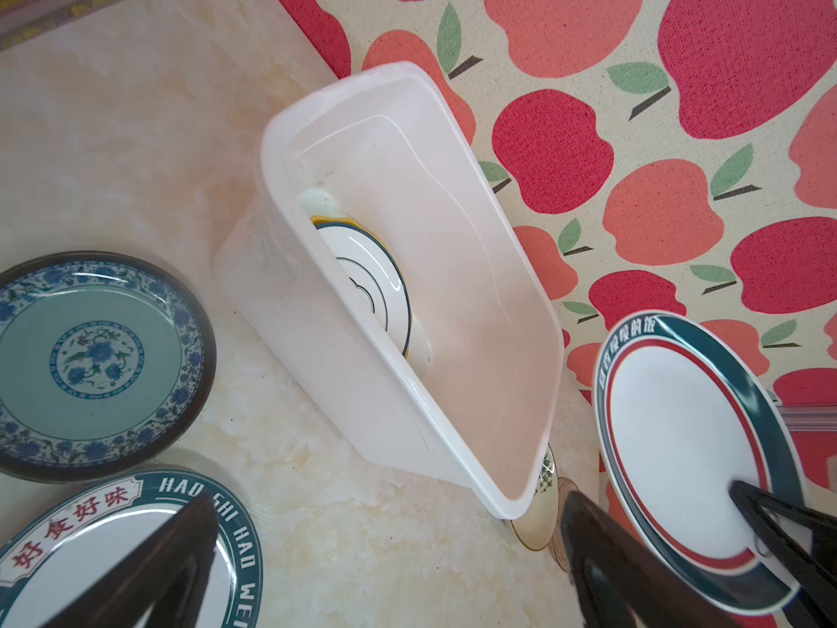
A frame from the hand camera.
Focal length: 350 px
In this photo, the way the white plastic bin near column 371, row 142 must go, left or right, to reach the blue flowered plate near column 74, row 367 is left.
Pushing the blue flowered plate near column 74, row 367 to the white plastic bin near column 371, row 142 moves it, in depth from the camera, farther
best vertical move in the frame to get closer to the white plastic bin near column 371, row 142: up
